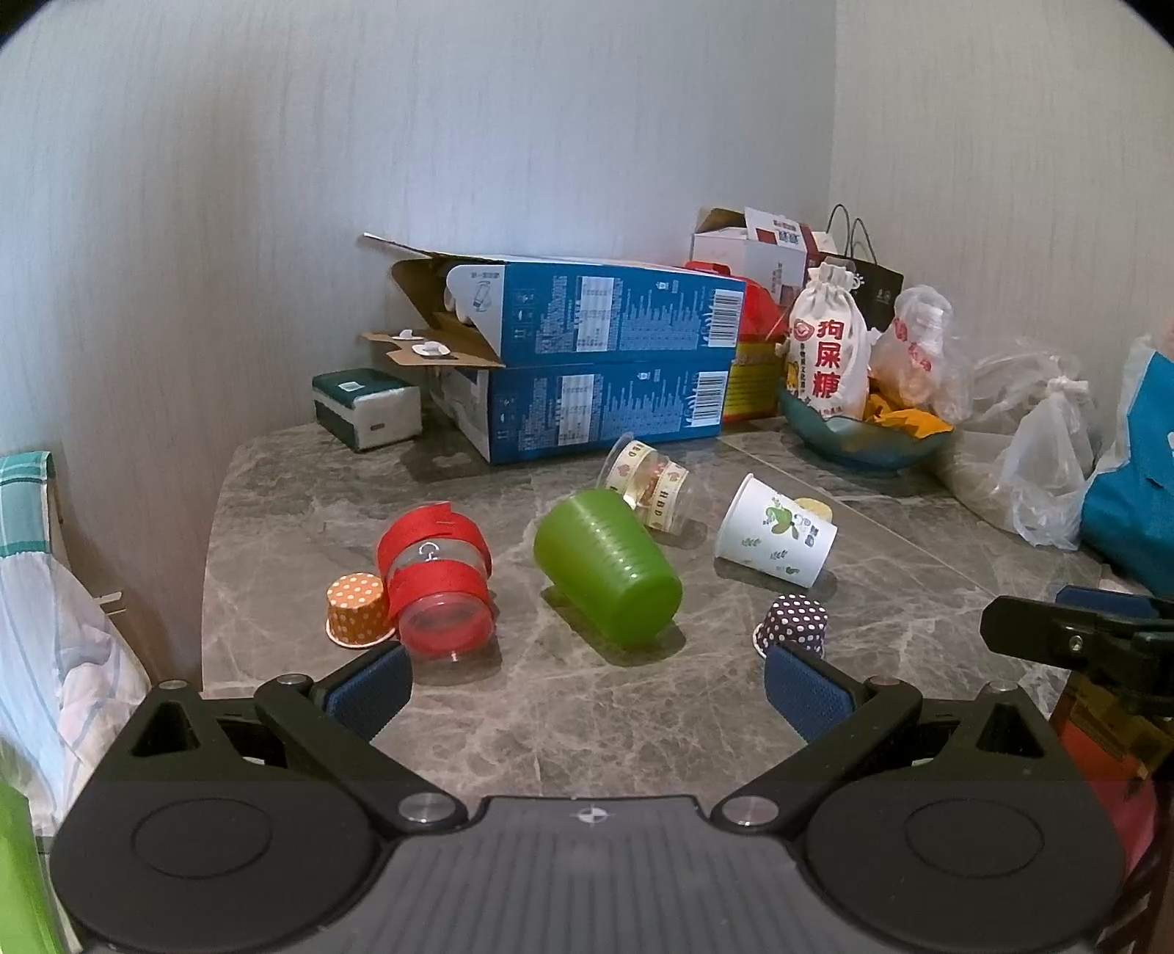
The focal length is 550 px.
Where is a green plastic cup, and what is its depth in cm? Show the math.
Location: (593, 548)
Endpoints: (557, 505), (662, 629)
Size in pixels = √((662 − 557)² + (629 − 505)²) = 162 px
Physical size ≈ 9.9 cm
Distance = focal length × physical size / size in pixels = 550 × 9.9 / 162 = 33.6 cm
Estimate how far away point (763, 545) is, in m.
0.35
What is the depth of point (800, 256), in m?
0.81
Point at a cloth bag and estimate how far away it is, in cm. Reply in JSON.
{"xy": [829, 349], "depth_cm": 55.8}
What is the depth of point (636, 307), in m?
0.53
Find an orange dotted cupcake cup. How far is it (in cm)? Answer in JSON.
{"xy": [356, 601], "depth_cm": 30.2}
